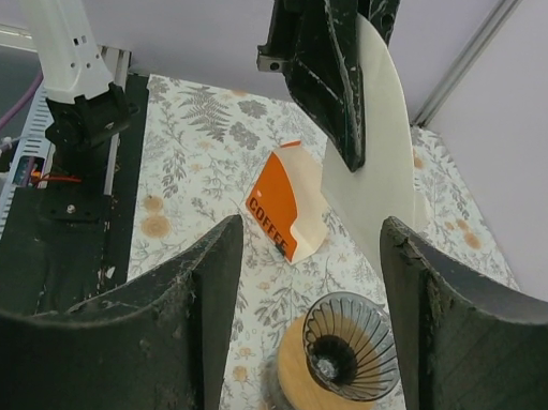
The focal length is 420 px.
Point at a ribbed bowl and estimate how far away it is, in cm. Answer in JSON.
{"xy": [347, 338], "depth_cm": 46.8}
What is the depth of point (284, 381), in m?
0.422
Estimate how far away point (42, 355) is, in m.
0.045
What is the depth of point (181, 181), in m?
0.669
